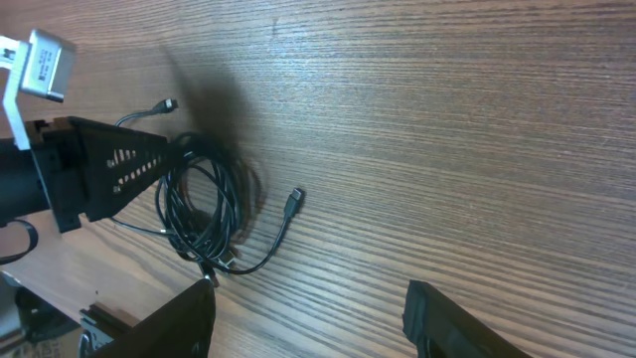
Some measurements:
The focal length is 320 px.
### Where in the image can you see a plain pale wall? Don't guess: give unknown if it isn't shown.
unknown

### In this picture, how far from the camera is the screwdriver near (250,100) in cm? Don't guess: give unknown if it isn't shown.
unknown

### how far the spot at (626,115) from the coil near (204,213)
Report lengths in cm. Don't guess: give unknown if it isn't shown.
approximately 30.8 cm

